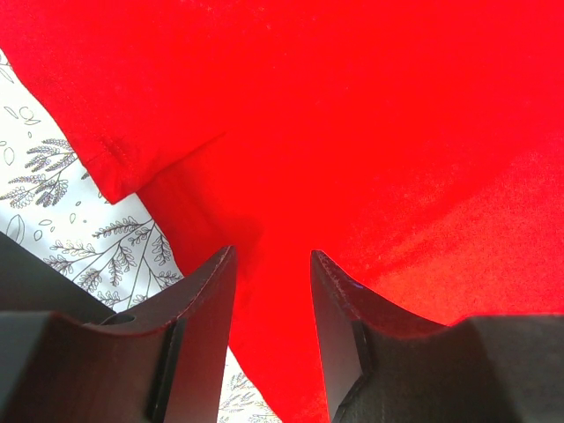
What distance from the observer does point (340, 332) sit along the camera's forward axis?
80 mm

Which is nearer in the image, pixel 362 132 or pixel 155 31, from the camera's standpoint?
pixel 155 31

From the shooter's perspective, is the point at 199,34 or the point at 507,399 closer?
the point at 507,399

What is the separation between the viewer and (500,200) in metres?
0.197

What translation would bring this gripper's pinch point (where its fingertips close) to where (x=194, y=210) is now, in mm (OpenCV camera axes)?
(-41, -20, 34)

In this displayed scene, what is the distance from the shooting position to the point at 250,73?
16.2cm

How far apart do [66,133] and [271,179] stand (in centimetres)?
10.2

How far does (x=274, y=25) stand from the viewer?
0.156 meters

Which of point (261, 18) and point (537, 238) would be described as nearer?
point (261, 18)

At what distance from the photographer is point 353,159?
18.1cm

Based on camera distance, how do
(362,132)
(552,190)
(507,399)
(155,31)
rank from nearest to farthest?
1. (507,399)
2. (155,31)
3. (362,132)
4. (552,190)

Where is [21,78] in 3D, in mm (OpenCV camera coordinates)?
(-114, -61, 154)

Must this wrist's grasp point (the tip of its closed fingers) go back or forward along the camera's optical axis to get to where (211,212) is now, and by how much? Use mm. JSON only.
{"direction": "forward", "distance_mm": 35}

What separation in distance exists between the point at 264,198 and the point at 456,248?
120 mm

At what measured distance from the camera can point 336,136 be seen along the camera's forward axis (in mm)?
176

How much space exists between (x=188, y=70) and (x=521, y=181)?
19.0cm

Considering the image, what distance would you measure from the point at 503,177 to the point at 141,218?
0.660ft

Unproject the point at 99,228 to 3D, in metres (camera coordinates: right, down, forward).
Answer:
(-0.093, 0.007, 0.182)

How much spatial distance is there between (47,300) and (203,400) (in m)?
0.123

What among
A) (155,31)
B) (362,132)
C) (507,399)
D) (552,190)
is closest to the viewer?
(507,399)

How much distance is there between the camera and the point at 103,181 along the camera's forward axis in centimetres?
17.3

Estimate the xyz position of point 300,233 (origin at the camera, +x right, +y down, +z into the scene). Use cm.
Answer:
(1.4, 1.0, 19.3)

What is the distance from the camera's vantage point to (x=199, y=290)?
9.5cm

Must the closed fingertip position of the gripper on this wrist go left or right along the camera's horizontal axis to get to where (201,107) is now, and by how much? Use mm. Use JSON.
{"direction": "left", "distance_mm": 34}

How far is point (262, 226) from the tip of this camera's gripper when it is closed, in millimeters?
42

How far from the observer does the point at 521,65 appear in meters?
0.171

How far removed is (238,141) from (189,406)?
0.413 ft
